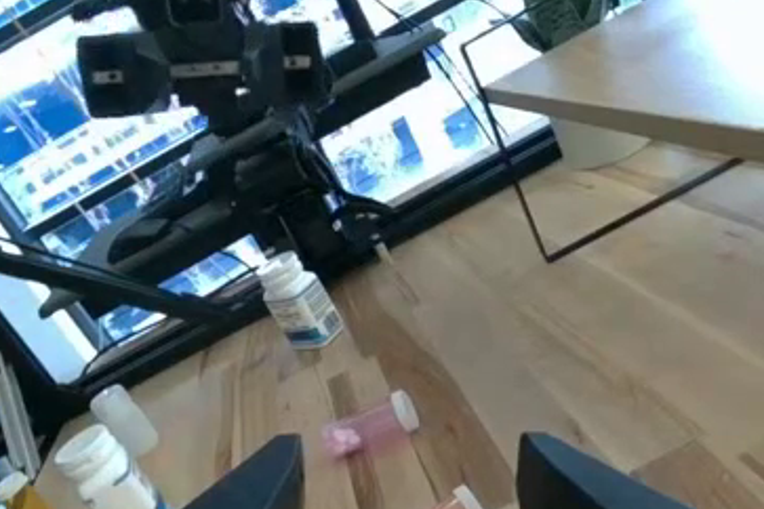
- How far is the round white cap at (466, 499) from where the fingertips are, in mm?
- Approx. 238 mm.
